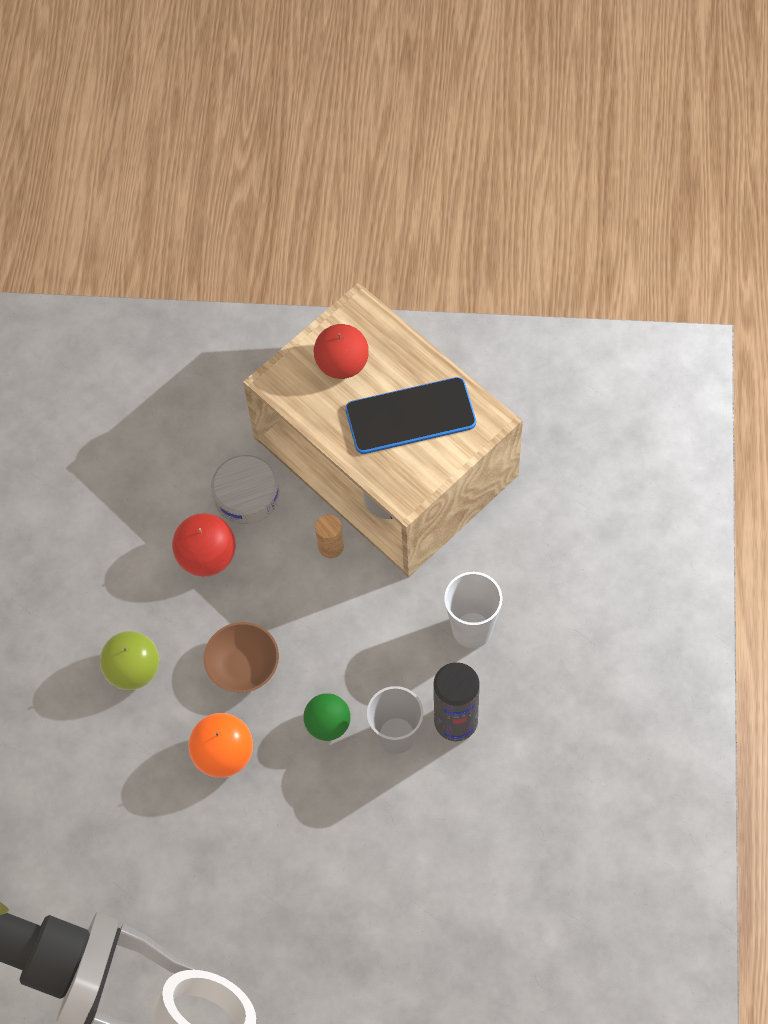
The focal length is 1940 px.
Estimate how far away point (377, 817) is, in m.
2.298
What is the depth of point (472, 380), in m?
2.379
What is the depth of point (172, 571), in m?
2.444
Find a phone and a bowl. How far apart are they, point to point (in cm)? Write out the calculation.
Phone: pixel (410, 415), depth ≈ 235.2 cm
Bowl: pixel (241, 657), depth ≈ 238.6 cm
Gap in the image plane ≈ 36.2 cm
Depth gap = 238.6 − 235.2 = 3.4 cm
Distance = √(gap in the image plane² + depth gap²) = √(36.2² + 3.4²) = 36.4 cm
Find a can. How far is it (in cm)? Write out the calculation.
Location: (456, 701)
Edges: (434, 701), (478, 701)
Span in pixels = 478 − 434 = 44 px
Actual span ≈ 5.1 cm
Distance from the camera = focal length × actual span / span in pixels = 1940 × 5.1 / 44 = 224.9 cm
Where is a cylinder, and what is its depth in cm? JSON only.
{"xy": [329, 536], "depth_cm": 239.0}
